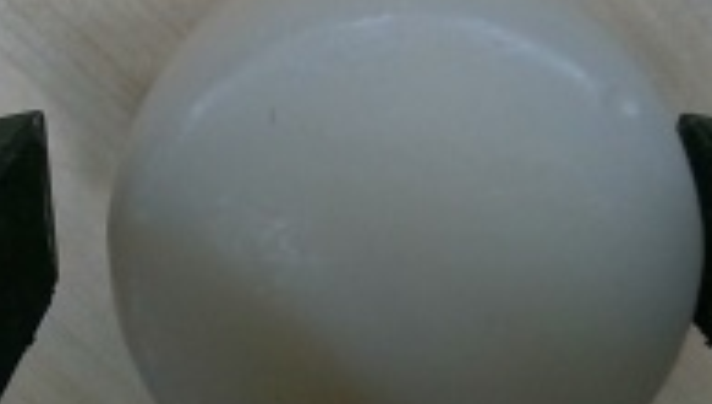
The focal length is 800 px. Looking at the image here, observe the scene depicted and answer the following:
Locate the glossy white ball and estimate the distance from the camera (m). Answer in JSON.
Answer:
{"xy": [405, 233], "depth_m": 0.074}

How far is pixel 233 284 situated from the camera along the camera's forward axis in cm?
7.6

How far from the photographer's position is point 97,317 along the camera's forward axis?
125 mm

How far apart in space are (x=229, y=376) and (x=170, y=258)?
0.51 inches

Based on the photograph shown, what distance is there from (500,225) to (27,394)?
9.0 centimetres

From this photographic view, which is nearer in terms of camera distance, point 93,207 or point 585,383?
point 585,383

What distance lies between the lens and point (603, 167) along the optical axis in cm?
7.4

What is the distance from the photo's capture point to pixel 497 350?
3.05 inches

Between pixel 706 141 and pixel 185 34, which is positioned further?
pixel 185 34

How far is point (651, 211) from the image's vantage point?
0.08m

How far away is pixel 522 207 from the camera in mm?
74

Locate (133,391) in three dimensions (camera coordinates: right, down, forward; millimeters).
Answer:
(-36, 30, 130)

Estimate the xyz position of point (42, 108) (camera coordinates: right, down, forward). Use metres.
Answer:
(-0.046, -0.013, 0.112)

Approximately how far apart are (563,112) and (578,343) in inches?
0.86

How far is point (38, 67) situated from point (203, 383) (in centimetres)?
5.6

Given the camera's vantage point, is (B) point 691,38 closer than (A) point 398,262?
No

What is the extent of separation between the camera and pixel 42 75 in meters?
0.11

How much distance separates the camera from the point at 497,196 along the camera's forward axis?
7.3 cm
